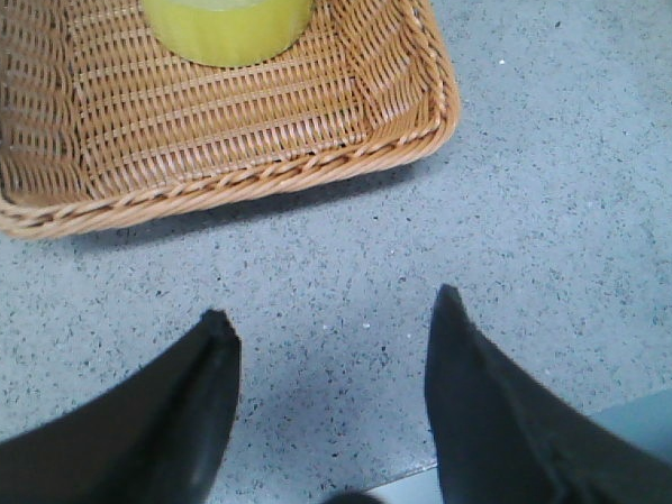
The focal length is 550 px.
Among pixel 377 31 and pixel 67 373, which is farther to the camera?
pixel 377 31

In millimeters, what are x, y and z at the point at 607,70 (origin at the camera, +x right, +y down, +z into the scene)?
(183, -123, 368)

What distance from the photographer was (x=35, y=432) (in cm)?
7.3

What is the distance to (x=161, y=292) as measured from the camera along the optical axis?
1.022 feet

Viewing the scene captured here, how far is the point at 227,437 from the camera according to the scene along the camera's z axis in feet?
0.375

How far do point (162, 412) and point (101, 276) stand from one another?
0.258m

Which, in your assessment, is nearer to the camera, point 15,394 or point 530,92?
point 15,394

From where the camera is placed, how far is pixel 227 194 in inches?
10.18

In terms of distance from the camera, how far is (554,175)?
0.341 metres

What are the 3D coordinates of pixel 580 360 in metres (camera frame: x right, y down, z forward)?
(0.133, 0.059, 0.304)

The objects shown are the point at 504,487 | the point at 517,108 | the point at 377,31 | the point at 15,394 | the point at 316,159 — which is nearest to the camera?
the point at 504,487

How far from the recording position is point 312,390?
11.65 inches

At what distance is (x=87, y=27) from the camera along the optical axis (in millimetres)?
355

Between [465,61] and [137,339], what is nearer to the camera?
[137,339]

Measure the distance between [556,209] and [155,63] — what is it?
264mm

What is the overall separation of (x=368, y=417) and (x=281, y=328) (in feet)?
0.216

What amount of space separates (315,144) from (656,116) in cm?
22.5

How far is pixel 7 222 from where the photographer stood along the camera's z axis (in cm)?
24.9

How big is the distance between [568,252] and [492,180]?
61 mm

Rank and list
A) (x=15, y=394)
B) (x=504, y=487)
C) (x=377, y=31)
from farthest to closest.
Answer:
(x=377, y=31) > (x=15, y=394) > (x=504, y=487)

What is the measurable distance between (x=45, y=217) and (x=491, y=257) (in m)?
0.234

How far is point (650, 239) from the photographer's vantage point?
0.328 meters

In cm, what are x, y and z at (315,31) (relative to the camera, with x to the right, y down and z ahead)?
(-1.4, -14.4, 35.7)
